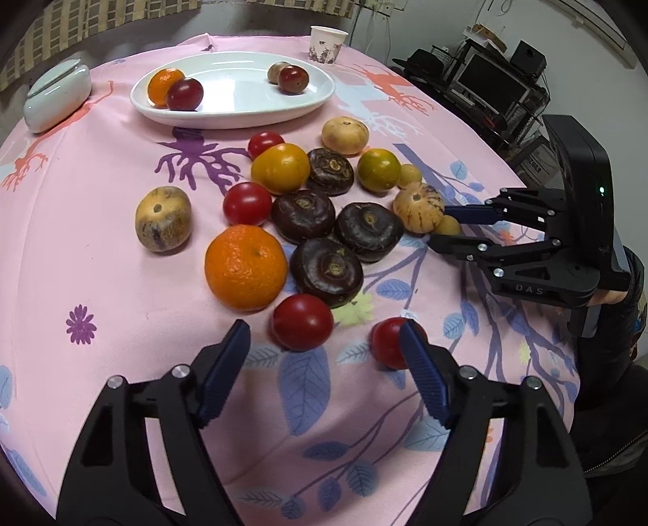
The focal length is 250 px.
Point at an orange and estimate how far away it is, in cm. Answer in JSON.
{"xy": [246, 265], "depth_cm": 11.3}
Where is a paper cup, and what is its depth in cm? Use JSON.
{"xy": [327, 48], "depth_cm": 34.2}
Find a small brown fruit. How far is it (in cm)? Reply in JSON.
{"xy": [163, 216], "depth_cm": 11.9}
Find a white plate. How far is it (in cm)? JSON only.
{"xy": [239, 94], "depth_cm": 24.6}
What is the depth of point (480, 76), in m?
0.995
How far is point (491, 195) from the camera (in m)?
0.278
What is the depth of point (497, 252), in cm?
14.4
